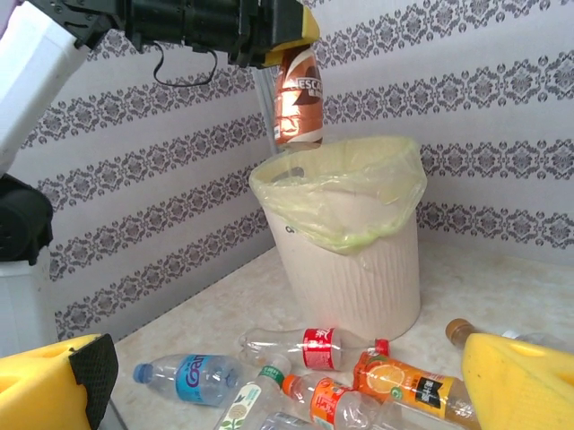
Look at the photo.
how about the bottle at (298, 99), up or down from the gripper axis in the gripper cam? up
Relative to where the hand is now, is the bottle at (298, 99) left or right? right
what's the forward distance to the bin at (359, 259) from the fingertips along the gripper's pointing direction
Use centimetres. 35.5
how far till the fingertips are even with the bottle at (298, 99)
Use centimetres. 35.1
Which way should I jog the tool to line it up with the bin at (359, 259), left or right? right
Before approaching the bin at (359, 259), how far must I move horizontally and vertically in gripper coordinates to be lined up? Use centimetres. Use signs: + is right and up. [10.3, -19.6]
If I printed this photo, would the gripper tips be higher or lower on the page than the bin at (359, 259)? lower
